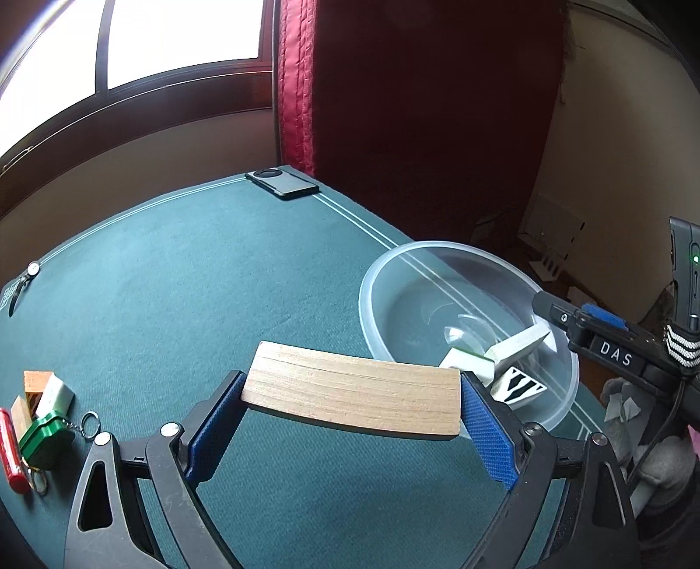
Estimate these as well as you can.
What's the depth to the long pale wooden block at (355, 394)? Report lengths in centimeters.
9.8
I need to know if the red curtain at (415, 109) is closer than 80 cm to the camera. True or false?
true
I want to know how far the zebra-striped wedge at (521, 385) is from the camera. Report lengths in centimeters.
16.7
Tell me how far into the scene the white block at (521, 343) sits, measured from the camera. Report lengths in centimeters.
19.4
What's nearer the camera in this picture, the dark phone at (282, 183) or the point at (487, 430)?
point at (487, 430)
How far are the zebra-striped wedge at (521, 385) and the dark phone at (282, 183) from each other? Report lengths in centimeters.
44.7
